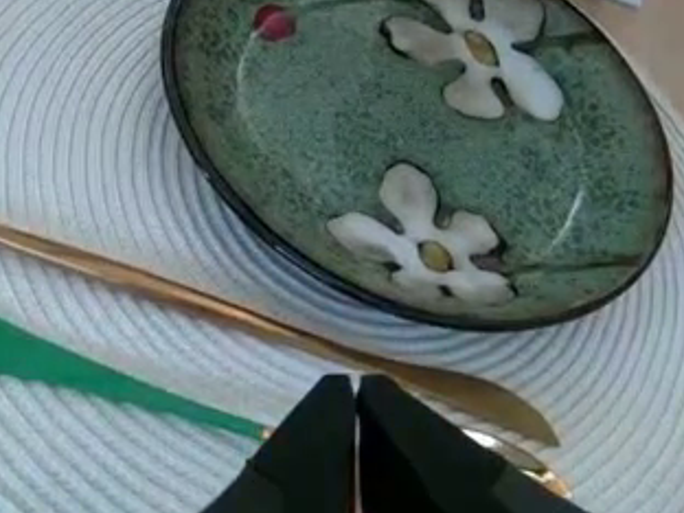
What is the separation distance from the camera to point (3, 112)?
0.25 metres

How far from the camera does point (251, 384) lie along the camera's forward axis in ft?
0.72

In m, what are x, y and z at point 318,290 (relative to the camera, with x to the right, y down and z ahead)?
(-0.009, 0.012, 0.248)

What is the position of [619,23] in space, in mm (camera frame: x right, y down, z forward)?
(148, -125, 403)

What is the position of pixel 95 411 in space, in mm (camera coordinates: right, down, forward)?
(-72, 45, 201)

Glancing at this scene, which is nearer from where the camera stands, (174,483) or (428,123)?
(174,483)

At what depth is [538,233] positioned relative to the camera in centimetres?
28.4

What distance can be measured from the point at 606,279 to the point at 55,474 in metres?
0.20

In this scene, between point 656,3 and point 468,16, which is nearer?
point 468,16

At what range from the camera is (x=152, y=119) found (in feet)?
0.87

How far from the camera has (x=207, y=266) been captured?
0.782 ft

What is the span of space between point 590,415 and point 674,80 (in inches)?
8.54

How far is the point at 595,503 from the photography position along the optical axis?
0.783ft

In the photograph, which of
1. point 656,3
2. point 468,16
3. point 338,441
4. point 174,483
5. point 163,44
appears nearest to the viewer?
point 338,441

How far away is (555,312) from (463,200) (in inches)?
2.29

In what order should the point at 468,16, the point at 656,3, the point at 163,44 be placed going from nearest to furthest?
the point at 163,44 < the point at 468,16 < the point at 656,3

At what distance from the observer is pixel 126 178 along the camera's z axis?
24.7 centimetres

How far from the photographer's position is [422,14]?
335 mm

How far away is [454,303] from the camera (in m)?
0.25

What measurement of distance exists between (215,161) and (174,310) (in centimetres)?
5.3

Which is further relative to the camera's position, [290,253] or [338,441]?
[290,253]

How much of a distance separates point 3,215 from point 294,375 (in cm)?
10.8

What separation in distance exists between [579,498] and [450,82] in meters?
0.18
